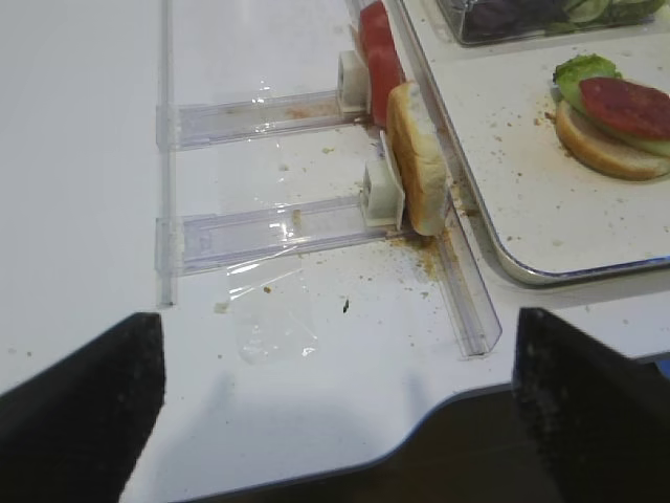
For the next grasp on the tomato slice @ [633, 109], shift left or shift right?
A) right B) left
A)
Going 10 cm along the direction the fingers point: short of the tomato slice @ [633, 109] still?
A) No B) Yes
B)
